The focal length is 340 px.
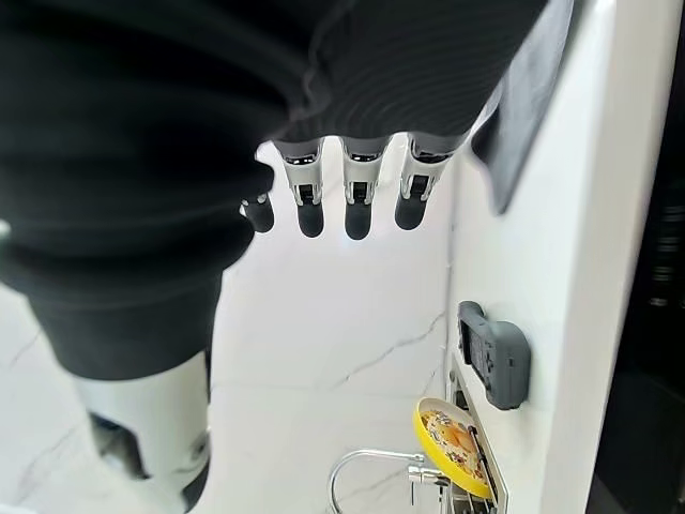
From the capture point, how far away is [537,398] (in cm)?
34.0

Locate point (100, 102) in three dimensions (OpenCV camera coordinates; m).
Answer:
(-0.033, -0.025, 0.048)

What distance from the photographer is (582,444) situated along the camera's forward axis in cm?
29.8

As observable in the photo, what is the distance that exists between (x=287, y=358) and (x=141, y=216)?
0.943 meters

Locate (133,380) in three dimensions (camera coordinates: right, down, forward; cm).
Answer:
(-4.0, 2.1, 6.9)

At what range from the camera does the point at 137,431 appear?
0.239 ft

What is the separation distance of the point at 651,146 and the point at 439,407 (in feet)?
1.745

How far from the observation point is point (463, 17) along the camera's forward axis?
65mm

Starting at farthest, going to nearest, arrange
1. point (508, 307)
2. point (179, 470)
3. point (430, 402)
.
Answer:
point (430, 402) → point (508, 307) → point (179, 470)

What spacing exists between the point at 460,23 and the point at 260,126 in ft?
0.146

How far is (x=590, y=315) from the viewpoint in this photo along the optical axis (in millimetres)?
278

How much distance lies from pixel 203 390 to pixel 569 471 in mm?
369

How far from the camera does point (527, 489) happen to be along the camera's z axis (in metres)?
0.352

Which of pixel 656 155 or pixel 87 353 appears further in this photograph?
pixel 656 155

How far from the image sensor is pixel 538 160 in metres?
0.373

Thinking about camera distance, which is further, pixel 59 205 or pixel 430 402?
pixel 430 402

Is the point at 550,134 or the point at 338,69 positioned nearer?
the point at 338,69

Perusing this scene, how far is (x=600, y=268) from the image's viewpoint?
26.9 cm

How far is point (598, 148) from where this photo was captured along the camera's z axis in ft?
0.844

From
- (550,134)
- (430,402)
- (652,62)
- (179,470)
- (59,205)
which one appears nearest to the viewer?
(59,205)

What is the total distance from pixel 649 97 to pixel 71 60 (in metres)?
0.346

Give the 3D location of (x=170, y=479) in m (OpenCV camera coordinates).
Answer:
(-0.037, 0.048, 0.081)

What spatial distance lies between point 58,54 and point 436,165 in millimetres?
115
